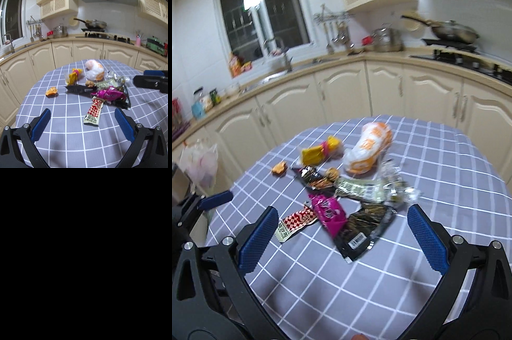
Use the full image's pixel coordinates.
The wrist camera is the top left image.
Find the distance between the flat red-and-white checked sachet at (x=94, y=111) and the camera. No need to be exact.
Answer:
It's about 17 centimetres away.
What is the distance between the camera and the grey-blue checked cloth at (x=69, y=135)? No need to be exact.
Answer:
It's about 13 centimetres away.
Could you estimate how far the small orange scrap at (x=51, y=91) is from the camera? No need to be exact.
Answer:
Roughly 22 centimetres.
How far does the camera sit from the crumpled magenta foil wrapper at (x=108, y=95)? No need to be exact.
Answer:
Maybe 18 centimetres.
